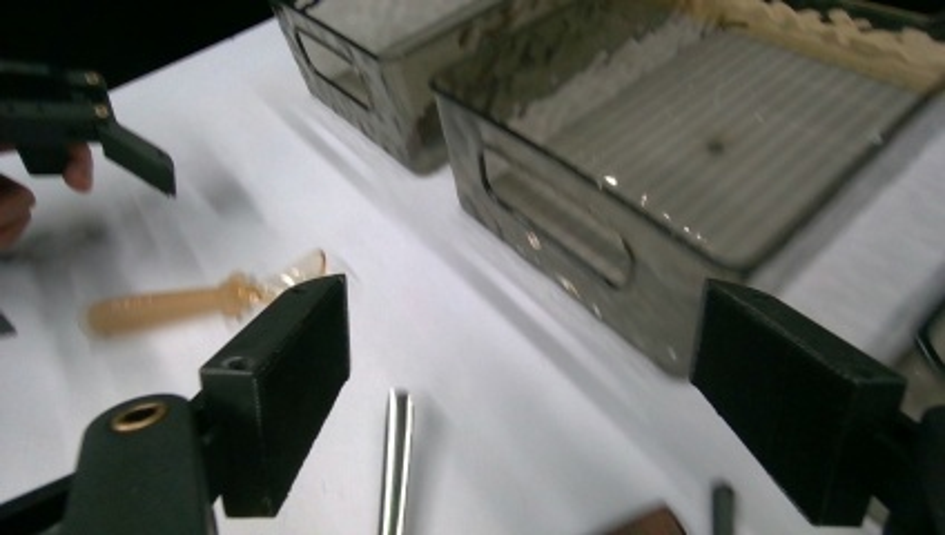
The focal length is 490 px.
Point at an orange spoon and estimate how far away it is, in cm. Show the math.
Pixel: (190, 304)
Opposite edges: (87, 331), (323, 275)
Apparent size = sqrt((323 - 87)^2 + (331 - 275)^2) = 243 px
True size: about 11.9 cm
Depth = focal length * true size / apparent size = 490 * 11.9 / 243 = 24.0 cm
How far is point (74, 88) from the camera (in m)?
0.241
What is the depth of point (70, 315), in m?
0.264
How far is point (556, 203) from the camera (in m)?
0.256
